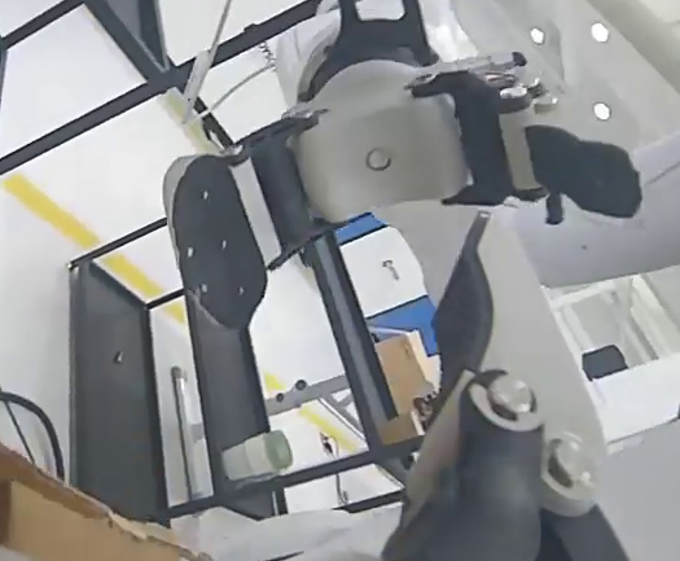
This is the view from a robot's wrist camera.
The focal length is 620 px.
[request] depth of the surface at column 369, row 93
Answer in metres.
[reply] Approx. 0.24 metres.
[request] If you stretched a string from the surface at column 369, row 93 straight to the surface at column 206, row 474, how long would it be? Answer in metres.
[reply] Approx. 1.96 metres.
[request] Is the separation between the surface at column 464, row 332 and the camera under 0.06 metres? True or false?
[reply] False.
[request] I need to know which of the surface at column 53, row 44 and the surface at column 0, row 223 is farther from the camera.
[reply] The surface at column 53, row 44.
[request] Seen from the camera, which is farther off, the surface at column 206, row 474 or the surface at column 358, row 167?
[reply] The surface at column 206, row 474.
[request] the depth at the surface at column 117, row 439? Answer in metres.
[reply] Approx. 1.63 metres.
